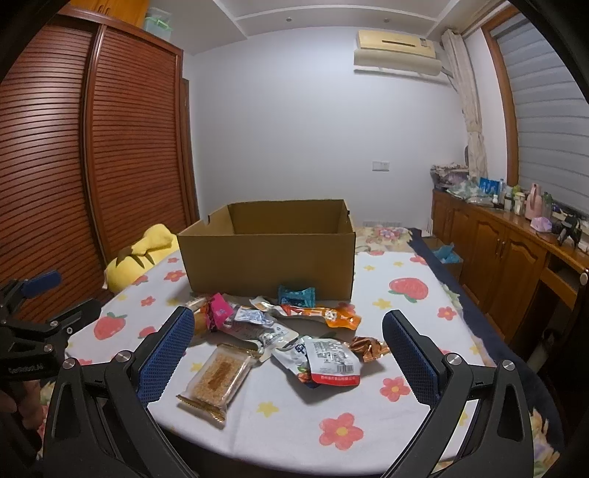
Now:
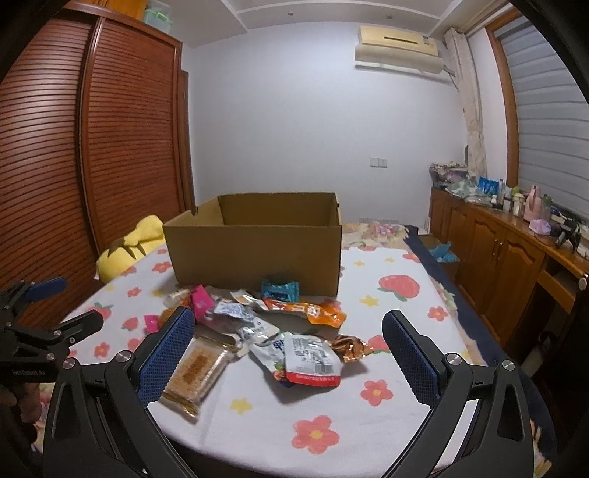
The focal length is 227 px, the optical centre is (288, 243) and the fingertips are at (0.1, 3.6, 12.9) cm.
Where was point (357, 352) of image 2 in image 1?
[375, 352]
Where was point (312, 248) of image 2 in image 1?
[327, 254]
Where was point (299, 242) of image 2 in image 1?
[315, 249]
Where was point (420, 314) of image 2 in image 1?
[429, 314]
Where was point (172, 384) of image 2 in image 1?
[198, 391]
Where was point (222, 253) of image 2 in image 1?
[239, 262]
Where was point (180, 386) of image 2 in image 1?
[206, 393]
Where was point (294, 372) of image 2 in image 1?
[318, 373]
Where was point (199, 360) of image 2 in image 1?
[223, 366]
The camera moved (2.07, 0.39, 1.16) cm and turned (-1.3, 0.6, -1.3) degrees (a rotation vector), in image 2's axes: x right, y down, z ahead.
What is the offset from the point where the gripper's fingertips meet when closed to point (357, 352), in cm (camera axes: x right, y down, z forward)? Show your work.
In image 1: (375, 352)
Lens distortion: too large to triangulate
Estimated depth ≈ 22.0 cm
Right of the camera ≈ 7.6 cm
Down from the camera ≈ 12.0 cm
Offset = (right, down, depth) − fingertips = (7.6, 12.0, 22.0) − (0.1, 3.6, 12.9) = (7.5, 8.4, 9.1) cm
Between the fingers? no
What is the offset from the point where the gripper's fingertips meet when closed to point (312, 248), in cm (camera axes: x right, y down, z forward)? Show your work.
In image 1: (327, 254)
Lens distortion: too large to triangulate
Estimated depth ≈ 32.8 cm
Right of the camera = (x − centre x) × depth ÷ focal length = (312 − 288) × 32.8 ÷ 227 = 3.5 cm
Down from the camera = (y − centre y) × depth ÷ focal length = (248 − 243) × 32.8 ÷ 227 = 0.7 cm
Offset = (right, down, depth) − fingertips = (3.5, 0.7, 32.8) − (0.1, 3.6, 12.9) = (3.4, -2.9, 19.9) cm
Between the fingers? no
